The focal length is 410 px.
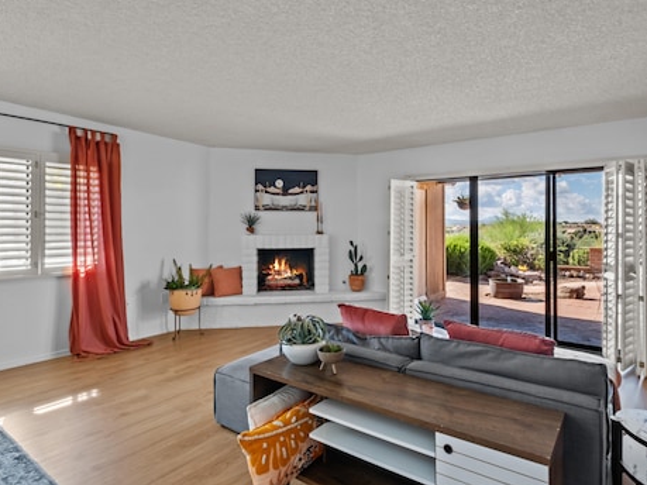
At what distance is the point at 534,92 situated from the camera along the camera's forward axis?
10.3 ft

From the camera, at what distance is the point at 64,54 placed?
2726 mm

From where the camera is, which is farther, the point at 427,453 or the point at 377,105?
the point at 377,105

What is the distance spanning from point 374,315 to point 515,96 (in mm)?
2223

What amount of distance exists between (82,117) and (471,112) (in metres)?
3.89

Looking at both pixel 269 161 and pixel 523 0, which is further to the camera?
pixel 269 161

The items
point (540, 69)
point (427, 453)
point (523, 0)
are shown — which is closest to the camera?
point (427, 453)

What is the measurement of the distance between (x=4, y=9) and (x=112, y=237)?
8.86 feet

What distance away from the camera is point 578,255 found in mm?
4476

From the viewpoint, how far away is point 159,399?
3313mm

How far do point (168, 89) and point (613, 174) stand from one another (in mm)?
3979

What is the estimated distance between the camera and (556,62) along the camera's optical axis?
258cm

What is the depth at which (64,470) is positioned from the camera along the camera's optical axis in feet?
7.97

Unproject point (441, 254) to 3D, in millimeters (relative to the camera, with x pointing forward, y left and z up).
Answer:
(5976, -1764, -169)

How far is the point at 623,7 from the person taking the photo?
1.90m

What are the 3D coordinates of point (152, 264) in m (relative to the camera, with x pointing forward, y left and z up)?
(5.14, 2.03, -0.25)

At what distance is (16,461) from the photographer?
98.6 inches

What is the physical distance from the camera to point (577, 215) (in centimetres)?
441

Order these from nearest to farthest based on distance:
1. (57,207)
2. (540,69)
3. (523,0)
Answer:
(523,0) → (540,69) → (57,207)

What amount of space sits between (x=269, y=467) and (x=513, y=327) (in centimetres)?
412

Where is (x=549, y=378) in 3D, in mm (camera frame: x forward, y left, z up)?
(1713, -963, -576)

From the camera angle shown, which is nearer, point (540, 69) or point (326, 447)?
point (326, 447)

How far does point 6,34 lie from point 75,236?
2207 millimetres
